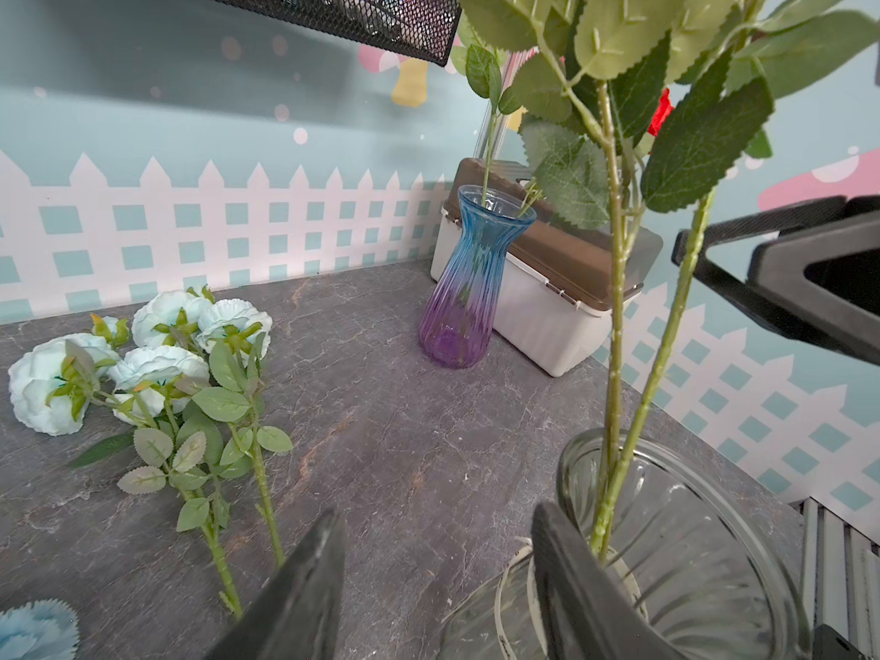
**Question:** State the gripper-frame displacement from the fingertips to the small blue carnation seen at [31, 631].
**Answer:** 229 millimetres left, 152 millimetres down and 49 millimetres forward, gripper frame.

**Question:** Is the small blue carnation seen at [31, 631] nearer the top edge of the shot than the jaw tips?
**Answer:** No.

